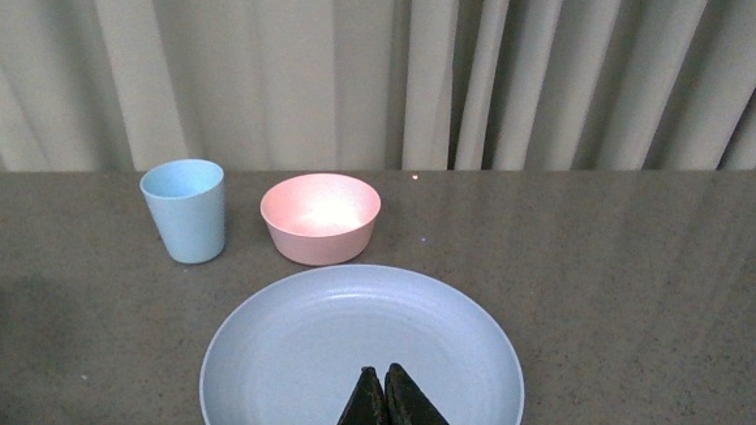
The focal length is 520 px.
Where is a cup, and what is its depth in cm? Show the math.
Pixel: (180, 227)
Opposite edges: (180, 161), (185, 262)
Apparent span = √((185 − 180)² + (262 − 161)²) = 101 px
Physical span ≈ 10.1 cm
Distance = focal length × physical span ÷ apparent span = 520 × 10.1 ÷ 101 = 52.0 cm
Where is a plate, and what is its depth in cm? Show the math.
Pixel: (284, 360)
Opposite edges: (200, 405), (512, 350)
Apparent span = √((512 − 200)² + (405 − 350)²) = 317 px
Physical span ≈ 22.3 cm
Distance = focal length × physical span ÷ apparent span = 520 × 22.3 ÷ 317 = 36.6 cm
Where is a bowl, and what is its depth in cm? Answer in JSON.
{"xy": [319, 217], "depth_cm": 56.5}
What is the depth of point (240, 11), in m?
0.58
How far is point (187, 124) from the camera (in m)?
0.64
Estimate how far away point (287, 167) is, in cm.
68.7
